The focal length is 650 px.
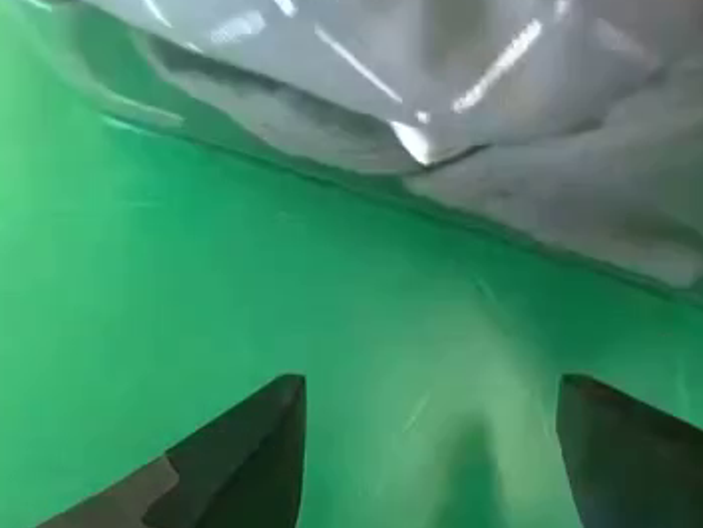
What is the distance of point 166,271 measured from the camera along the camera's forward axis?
152 mm

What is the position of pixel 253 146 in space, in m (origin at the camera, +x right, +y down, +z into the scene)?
(-0.023, -0.028, 0.156)

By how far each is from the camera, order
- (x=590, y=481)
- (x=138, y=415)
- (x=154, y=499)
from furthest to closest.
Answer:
(x=138, y=415) → (x=590, y=481) → (x=154, y=499)

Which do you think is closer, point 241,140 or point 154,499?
point 154,499

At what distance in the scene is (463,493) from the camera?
13.7 centimetres

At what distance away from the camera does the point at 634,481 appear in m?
0.078

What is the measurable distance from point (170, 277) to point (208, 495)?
9.3 centimetres

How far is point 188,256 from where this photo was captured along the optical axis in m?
0.154

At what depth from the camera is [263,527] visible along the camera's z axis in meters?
0.079

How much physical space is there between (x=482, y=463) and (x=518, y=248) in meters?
0.052

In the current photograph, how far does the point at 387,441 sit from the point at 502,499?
0.028 metres

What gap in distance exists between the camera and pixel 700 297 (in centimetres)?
15.0

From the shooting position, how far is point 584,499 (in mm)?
93

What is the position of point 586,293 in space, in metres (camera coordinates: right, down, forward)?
(0.057, 0.007, 0.154)

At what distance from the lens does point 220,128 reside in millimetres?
154

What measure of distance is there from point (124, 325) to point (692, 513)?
0.120 metres

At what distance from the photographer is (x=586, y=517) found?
0.303 feet

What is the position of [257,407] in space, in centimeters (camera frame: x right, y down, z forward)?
(-1.3, 2.0, 9.0)

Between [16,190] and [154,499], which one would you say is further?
[16,190]

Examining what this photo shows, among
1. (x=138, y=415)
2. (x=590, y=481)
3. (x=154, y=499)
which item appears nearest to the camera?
(x=154, y=499)

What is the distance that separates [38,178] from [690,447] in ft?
0.492

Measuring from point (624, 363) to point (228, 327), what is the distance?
0.304 ft
